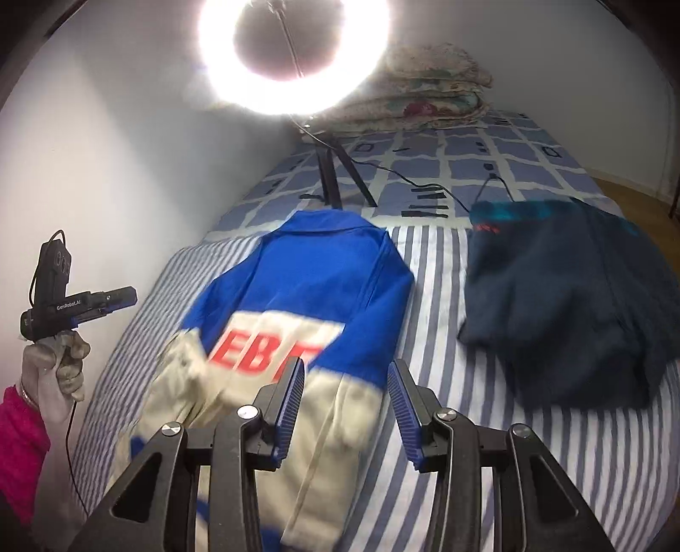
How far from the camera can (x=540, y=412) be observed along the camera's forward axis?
0.565 feet

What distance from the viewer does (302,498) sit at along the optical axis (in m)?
0.166

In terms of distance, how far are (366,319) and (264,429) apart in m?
0.202

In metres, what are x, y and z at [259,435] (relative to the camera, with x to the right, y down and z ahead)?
(-0.024, 0.042, 0.067)

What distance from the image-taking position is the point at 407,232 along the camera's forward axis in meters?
0.384

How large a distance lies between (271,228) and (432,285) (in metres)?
0.365

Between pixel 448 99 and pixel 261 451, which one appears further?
pixel 448 99

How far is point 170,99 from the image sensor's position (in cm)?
44.5

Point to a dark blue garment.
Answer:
(573,306)

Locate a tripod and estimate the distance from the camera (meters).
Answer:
[332, 178], 0.398 meters

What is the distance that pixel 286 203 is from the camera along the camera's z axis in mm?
600

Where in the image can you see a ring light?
(293,51)

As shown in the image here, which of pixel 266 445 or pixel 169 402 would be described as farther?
pixel 169 402

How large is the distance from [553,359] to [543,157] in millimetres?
674

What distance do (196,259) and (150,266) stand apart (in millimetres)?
143

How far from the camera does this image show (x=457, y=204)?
1.390 ft

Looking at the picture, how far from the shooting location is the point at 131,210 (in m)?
0.447

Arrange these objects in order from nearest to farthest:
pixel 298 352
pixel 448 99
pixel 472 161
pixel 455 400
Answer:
pixel 455 400 → pixel 298 352 → pixel 472 161 → pixel 448 99

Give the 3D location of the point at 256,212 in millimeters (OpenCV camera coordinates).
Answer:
(-214, -207, 622)

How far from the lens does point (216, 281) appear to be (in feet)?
1.369
